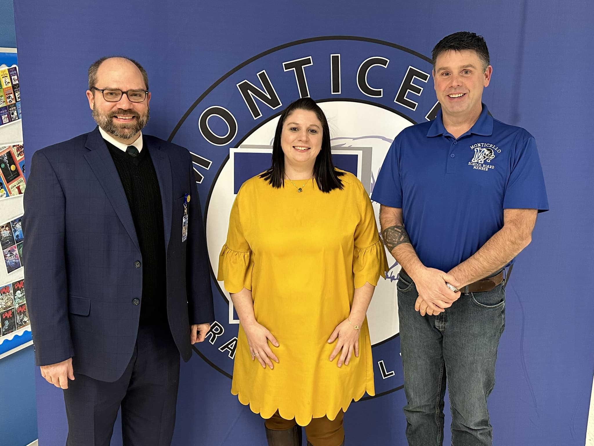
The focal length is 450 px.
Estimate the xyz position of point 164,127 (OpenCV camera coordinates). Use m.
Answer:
(-0.63, -0.46, 2.13)

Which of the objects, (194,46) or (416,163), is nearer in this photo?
(416,163)

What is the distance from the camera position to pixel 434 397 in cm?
174

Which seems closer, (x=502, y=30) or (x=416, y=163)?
(x=416, y=163)

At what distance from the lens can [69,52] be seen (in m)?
2.03

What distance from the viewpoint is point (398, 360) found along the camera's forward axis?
7.66 ft

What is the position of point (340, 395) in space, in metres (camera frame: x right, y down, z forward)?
(0.16, 0.66, 1.70)

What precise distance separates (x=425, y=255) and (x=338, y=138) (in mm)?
791

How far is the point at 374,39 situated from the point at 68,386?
6.41ft

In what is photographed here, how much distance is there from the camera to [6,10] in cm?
235

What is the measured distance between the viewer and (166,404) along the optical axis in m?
1.79

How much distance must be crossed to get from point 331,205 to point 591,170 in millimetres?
1478

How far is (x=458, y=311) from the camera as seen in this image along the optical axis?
1631 mm

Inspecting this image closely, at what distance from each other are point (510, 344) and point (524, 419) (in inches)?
17.6

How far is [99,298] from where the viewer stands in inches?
60.7

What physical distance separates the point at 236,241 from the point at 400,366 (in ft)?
3.92

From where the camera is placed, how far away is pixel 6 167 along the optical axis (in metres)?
2.43

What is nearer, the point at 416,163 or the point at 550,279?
the point at 416,163

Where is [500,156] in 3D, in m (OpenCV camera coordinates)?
(0.71, -0.23, 1.57)

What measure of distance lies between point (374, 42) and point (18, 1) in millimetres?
1607

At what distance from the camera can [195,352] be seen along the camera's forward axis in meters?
2.27
